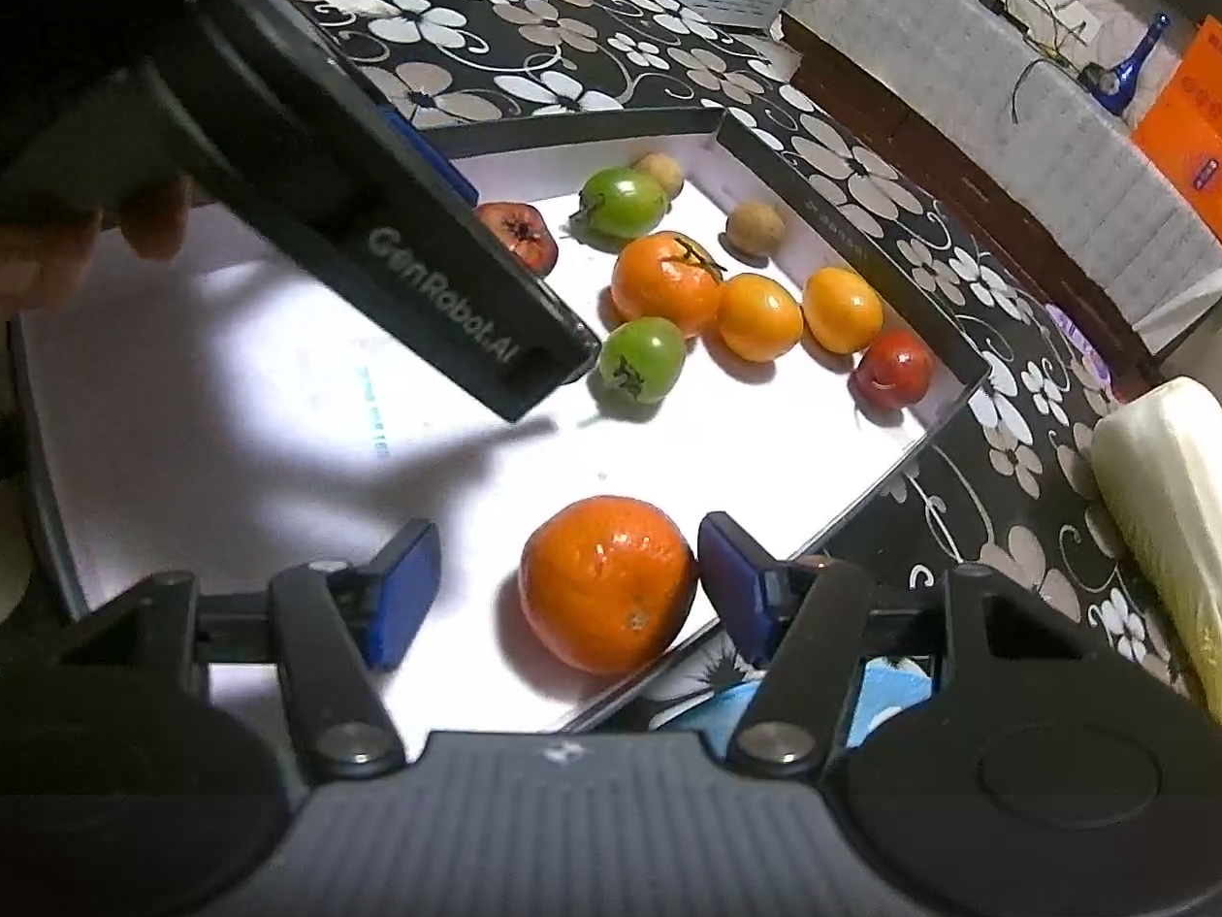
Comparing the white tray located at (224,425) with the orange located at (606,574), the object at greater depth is the white tray.
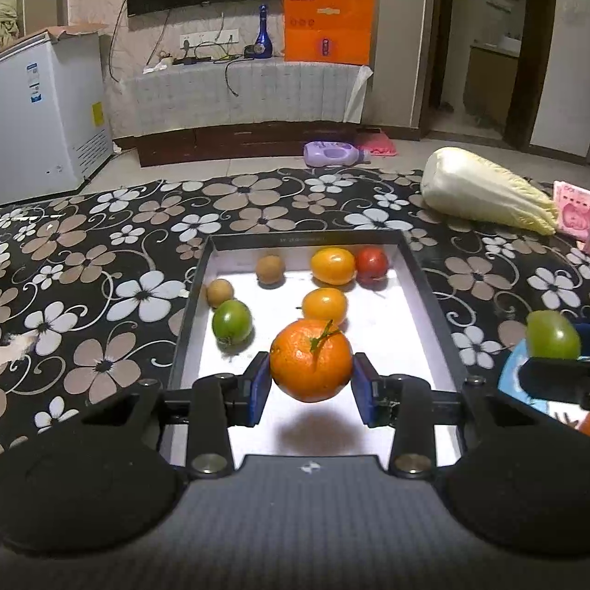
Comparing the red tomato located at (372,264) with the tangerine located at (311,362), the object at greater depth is the red tomato.
